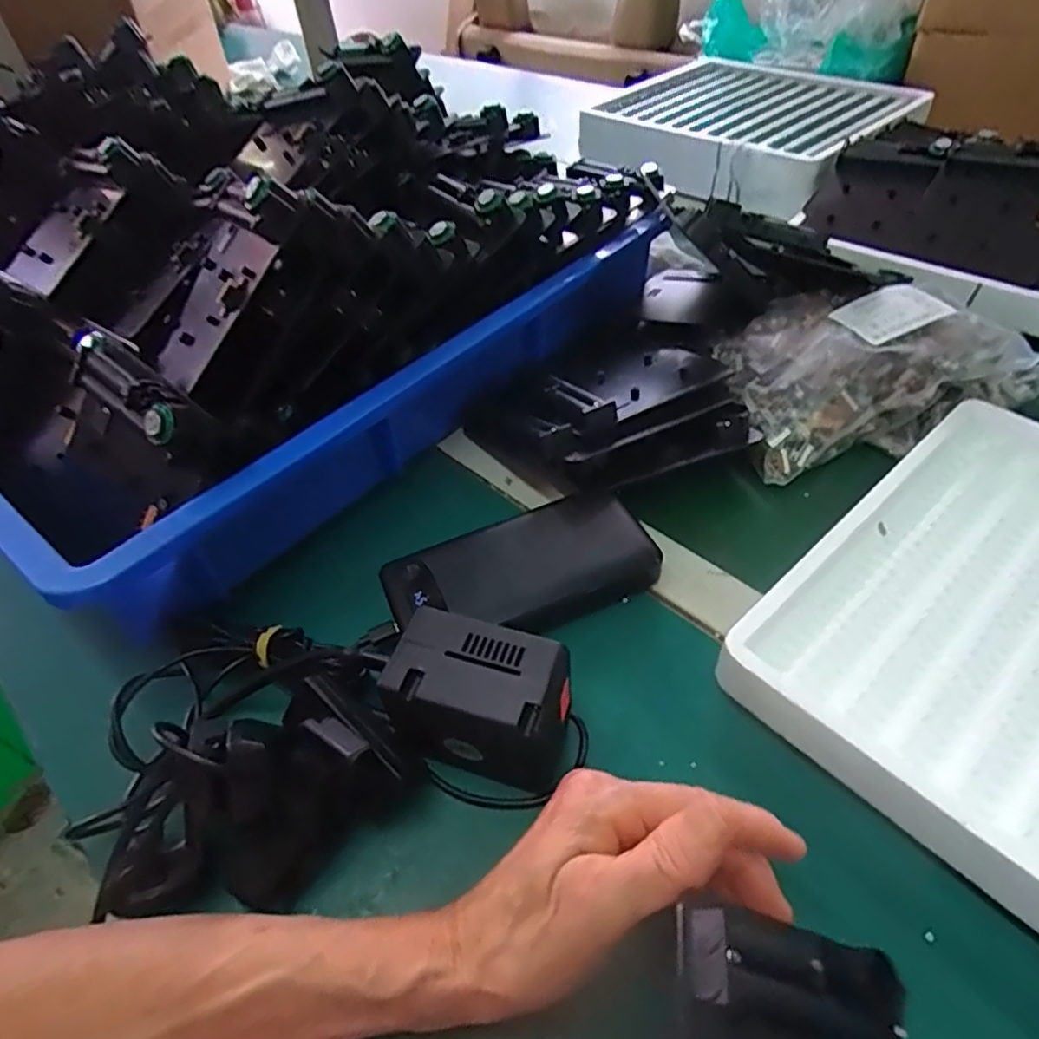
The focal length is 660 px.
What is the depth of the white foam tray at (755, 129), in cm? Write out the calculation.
Endpoints: (579, 144), (931, 92)
Real span ≈ 43.6 cm
Span in pixels = √((931 − 579)² + (144 − 92)²) = 356 px
Distance from the camera = focal length × real span / span in pixels = 660 × 43.6 / 356 = 80.8 cm
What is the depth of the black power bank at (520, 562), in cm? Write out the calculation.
Endpoints: (395, 623), (647, 532)
Real span ≈ 15.8 cm
Span in pixels = √((647 − 395)² + (623 − 532)²) = 268 px
Distance from the camera = focal length × real span / span in pixels = 660 × 15.8 / 268 = 38.9 cm
